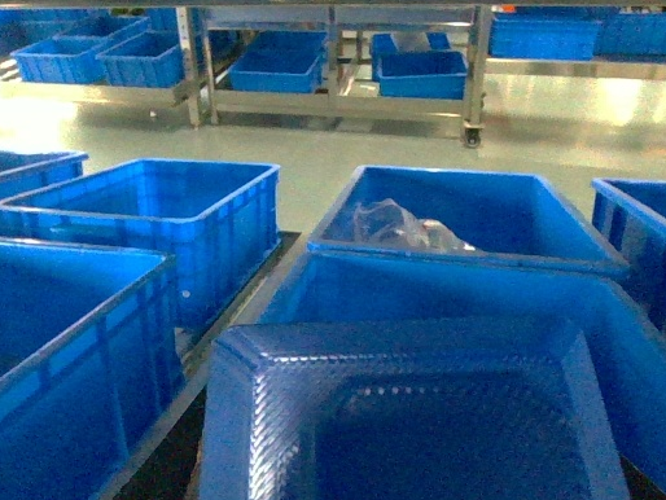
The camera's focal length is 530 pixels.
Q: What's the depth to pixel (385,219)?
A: 80.4 cm
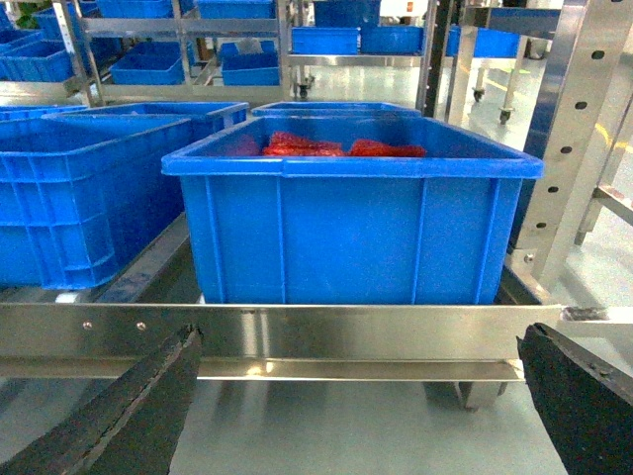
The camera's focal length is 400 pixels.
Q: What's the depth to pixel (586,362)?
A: 8.6 cm
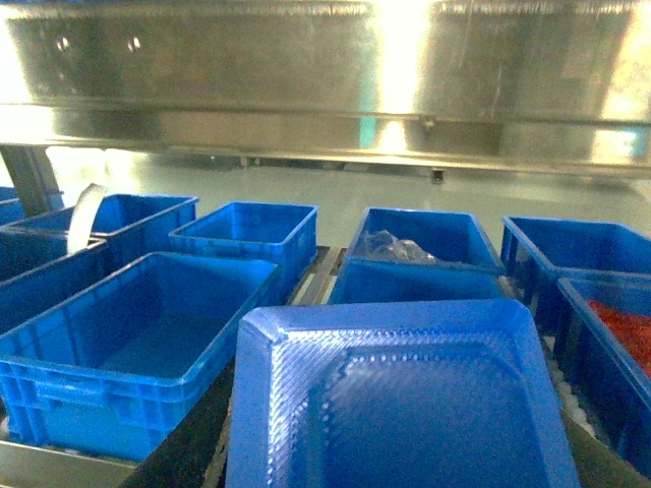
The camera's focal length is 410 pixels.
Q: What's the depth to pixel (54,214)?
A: 121.5 cm
